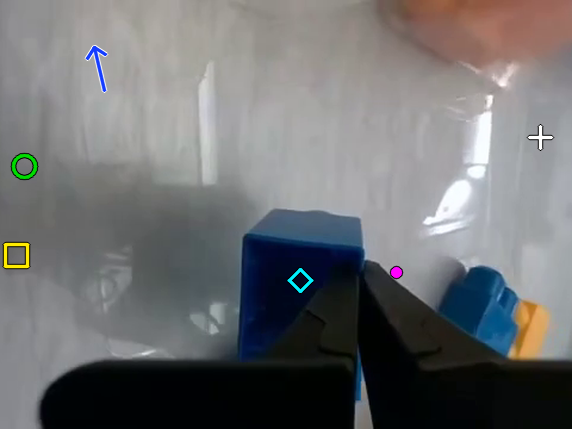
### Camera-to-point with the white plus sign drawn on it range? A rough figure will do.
Approximately 320 millimeters.

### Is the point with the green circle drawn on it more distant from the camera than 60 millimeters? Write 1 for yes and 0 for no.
1

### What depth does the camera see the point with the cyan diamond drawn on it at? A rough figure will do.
98 millimeters, roughly.

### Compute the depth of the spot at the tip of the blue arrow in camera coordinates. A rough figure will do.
Approximately 131 millimeters.

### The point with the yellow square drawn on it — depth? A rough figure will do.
Estimated at 129 millimeters.

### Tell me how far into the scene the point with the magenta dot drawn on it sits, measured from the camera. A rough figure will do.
Depth: 235 millimeters.

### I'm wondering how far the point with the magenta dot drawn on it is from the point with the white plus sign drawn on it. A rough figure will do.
approx 205 millimeters

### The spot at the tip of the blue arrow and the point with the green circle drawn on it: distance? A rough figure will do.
Somewhere around 44 millimeters.

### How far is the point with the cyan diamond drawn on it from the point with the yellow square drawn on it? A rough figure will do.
It's about 94 millimeters.

